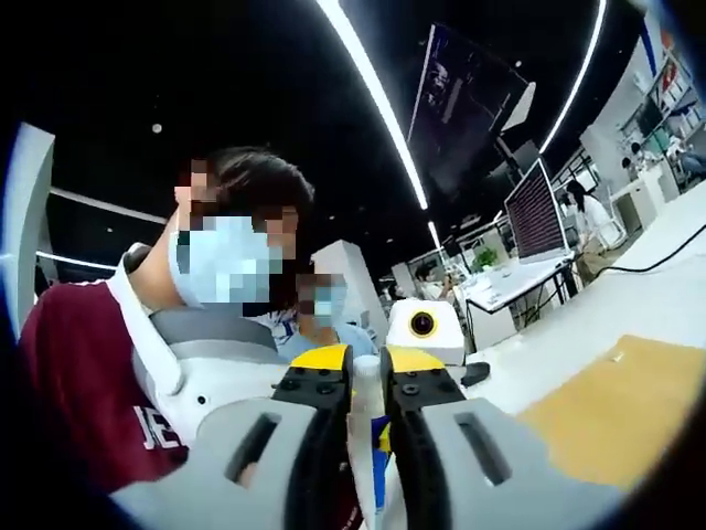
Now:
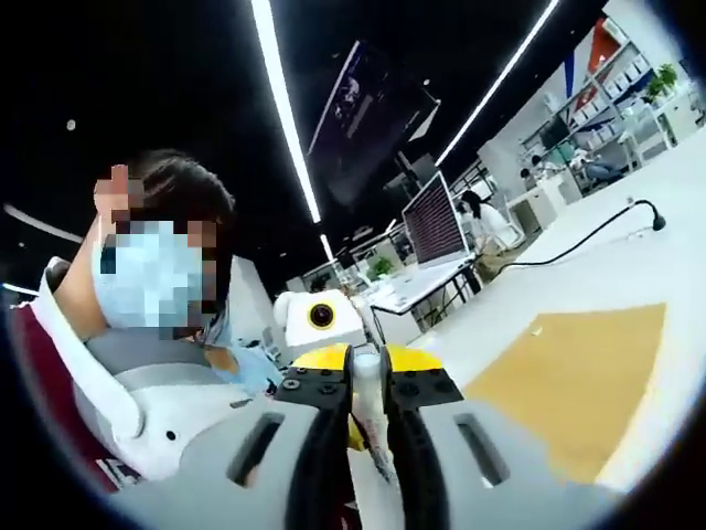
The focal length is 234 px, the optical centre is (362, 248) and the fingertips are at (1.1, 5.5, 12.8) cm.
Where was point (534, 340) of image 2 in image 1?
[613, 367]
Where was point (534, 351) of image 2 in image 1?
[612, 379]
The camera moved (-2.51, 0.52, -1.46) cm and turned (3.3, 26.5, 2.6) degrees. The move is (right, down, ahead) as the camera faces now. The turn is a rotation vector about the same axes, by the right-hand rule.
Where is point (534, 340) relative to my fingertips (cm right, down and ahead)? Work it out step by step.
In image 1: (613, 367)
Lens distortion: too large to triangulate
Depth: about 22.8 cm
Right of the camera: about 22.8 cm
Down from the camera: about 12.2 cm
Offset = (right, down, depth) - fingertips = (22.8, 12.2, 22.8) - (1.1, 5.5, 12.8) = (21.7, 6.7, 10.0) cm
Would the fingertips close on that exact spot? no
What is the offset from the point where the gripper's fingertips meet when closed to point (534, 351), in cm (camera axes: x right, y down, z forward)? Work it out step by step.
In image 1: (612, 379)
Lens distortion: too large to triangulate
Depth: about 20.8 cm
Right of the camera: about 21.3 cm
Down from the camera: about 12.8 cm
Offset = (right, down, depth) - fingertips = (21.3, 12.8, 20.8) - (1.1, 5.5, 12.8) = (20.2, 7.3, 8.0) cm
Would the fingertips close on that exact spot? no
